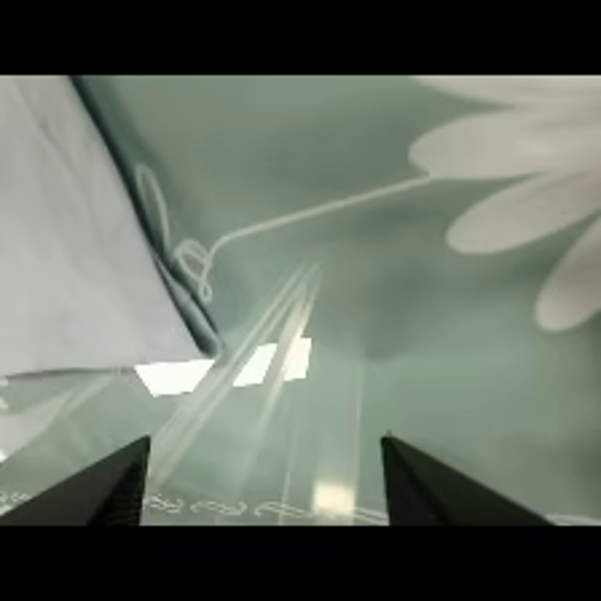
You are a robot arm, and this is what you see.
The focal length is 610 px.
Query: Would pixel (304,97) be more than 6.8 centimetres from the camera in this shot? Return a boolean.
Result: true
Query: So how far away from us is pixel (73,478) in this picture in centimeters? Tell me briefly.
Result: Roughly 15.7 centimetres.
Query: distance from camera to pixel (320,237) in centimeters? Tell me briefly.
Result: It's roughly 17.7 centimetres from the lens.
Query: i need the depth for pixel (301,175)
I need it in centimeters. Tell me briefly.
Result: Looks like 16.7 centimetres.
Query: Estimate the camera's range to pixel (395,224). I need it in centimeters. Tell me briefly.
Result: Around 16.5 centimetres.
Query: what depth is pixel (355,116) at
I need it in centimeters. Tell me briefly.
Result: About 15.1 centimetres.
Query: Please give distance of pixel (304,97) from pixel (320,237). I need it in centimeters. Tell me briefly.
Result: Close to 4.0 centimetres.
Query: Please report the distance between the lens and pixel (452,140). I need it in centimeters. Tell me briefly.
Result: Estimated at 14.5 centimetres.
